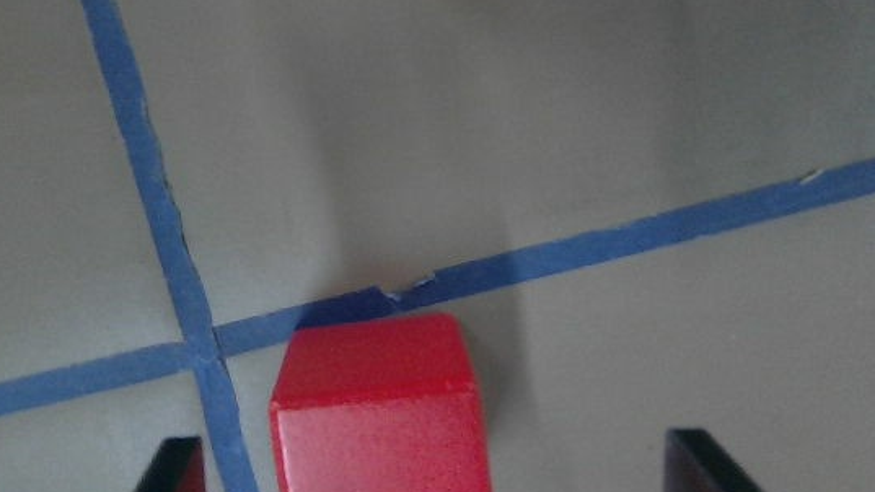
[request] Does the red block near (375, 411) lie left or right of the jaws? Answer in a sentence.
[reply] Compared with the jaws, the red block near (375, 411) is off to the left.
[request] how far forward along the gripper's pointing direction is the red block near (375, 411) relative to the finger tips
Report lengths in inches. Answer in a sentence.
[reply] For the fingertips to be even with the red block near (375, 411), the arm must advance 0.4 in.
